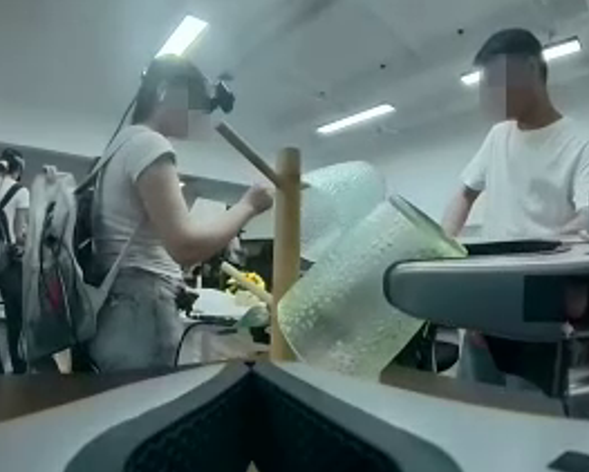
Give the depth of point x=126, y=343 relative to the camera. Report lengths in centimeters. about 66.3 cm
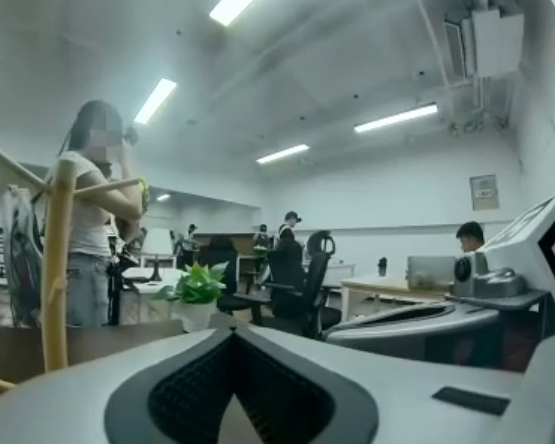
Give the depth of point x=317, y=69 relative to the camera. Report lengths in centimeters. about 288.5 cm
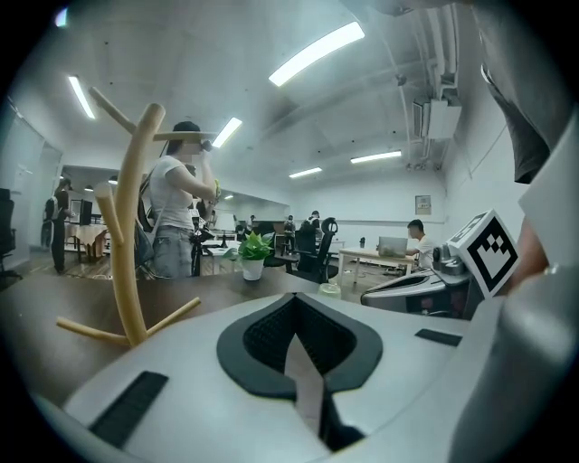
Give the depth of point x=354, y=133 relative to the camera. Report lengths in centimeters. about 275.6 cm
